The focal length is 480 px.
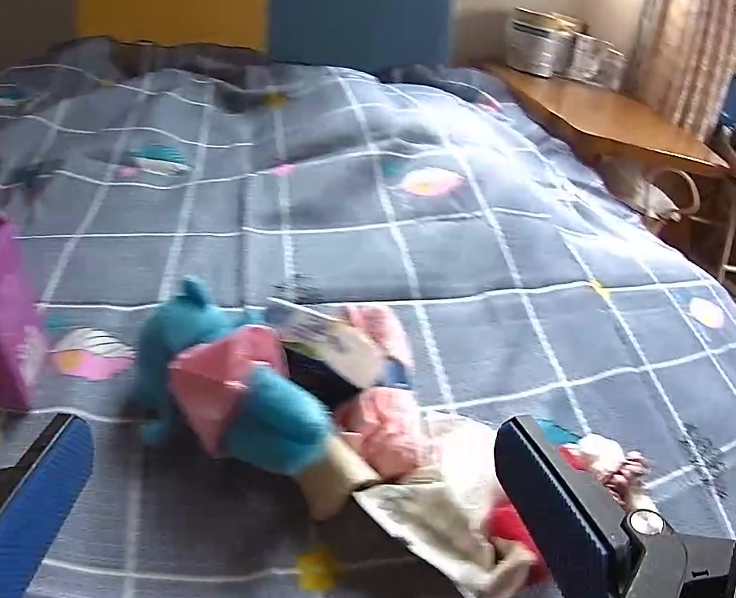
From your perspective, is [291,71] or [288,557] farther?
[291,71]

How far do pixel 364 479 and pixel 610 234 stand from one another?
529 millimetres

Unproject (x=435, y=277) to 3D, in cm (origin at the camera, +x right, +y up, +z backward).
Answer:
(6.1, 1.9, -43.2)

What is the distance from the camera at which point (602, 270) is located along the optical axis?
0.49m

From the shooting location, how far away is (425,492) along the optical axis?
238 mm

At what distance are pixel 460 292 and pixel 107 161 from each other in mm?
429

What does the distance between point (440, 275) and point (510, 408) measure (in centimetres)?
14.5

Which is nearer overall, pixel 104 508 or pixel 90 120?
pixel 104 508

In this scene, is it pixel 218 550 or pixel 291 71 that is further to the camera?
pixel 291 71

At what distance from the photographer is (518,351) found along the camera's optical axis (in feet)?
1.26

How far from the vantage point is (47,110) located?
0.49 meters

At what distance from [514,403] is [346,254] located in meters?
0.20

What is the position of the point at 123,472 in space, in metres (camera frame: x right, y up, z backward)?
(-0.143, -0.108, -0.250)

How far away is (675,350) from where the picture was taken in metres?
0.42

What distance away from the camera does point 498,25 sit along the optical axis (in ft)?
3.75

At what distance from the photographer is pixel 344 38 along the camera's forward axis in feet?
2.72

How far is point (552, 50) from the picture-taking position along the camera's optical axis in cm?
109.7

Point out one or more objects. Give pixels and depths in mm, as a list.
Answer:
- grey checked quilt [297,215]: 473 mm
